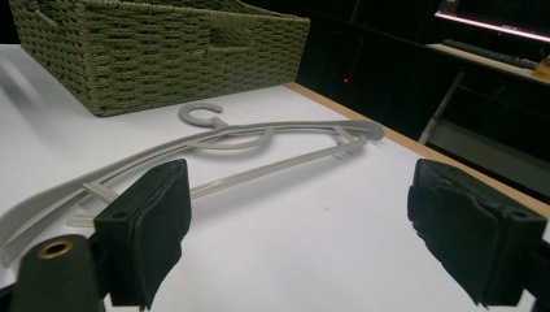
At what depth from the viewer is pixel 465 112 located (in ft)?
4.849

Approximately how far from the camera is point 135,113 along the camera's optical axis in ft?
1.122

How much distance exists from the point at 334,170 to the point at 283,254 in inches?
5.66

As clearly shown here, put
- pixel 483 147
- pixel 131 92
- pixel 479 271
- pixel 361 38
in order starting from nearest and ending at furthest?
pixel 479 271
pixel 131 92
pixel 361 38
pixel 483 147

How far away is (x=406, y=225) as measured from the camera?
0.277 meters

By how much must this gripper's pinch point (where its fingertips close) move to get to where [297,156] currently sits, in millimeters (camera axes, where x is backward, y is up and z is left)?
(-229, 5, -19)

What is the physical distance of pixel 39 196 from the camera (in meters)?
0.193

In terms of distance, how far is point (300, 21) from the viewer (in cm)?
49.5

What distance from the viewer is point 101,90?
0.306 metres

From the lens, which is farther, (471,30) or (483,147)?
(483,147)

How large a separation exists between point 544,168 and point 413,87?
74.0 centimetres

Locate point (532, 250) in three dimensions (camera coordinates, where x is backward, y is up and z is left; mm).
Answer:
(-62, -21, -57)

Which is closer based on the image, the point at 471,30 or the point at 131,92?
the point at 131,92

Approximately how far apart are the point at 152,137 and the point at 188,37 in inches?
5.44

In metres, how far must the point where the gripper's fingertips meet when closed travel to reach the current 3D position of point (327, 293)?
0.126

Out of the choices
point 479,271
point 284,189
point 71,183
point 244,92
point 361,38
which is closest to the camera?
point 479,271

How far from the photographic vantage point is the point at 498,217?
6.3 centimetres

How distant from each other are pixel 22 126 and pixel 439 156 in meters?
0.558

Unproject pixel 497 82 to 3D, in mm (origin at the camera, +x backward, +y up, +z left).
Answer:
(-916, 239, -730)

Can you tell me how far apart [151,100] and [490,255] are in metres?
0.366

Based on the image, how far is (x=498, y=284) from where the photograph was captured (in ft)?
0.212

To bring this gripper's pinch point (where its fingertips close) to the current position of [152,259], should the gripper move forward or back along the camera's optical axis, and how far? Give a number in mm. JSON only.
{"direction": "back", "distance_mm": 44}

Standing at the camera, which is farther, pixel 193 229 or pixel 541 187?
pixel 541 187

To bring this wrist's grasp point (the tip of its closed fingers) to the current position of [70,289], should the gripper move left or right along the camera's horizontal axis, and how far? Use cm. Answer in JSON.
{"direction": "left", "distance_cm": 4.4}

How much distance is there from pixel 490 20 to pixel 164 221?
5.695ft

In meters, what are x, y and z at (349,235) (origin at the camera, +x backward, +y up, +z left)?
(-0.248, -0.071, -0.066)

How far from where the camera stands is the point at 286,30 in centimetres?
48.0
